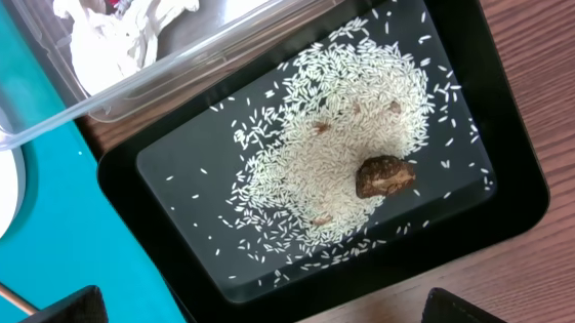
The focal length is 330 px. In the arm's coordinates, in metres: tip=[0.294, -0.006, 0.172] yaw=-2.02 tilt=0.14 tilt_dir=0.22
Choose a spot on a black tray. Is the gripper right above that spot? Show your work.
Black tray: at (511, 206)
Spot straight below the gripper: (283, 157)
Offset right in the image ~ 0.168 m
Offset up in the image ~ -0.029 m
Image right, in the arm's axes = (cos(yaw), sin(yaw)) = (cos(-2.02), sin(-2.02)) = (-0.434, -0.901)
Image up, in the arm's axes = (-sin(yaw), cos(yaw)) = (0.901, -0.434)
Move = offset right * image right + offset up * image up = 0.168 * (-0.434, -0.901) + (-0.029) * (0.901, -0.434) = (-0.099, -0.139) m
Target = tip + move = (0.294, -0.006) + (-0.099, -0.139) = (0.195, -0.145) m
Distance to move = sqrt((-0.099)**2 + (-0.139)**2) = 0.171 m
Lined up (within 0.02 m)? 0.171 >= 0.02, so no
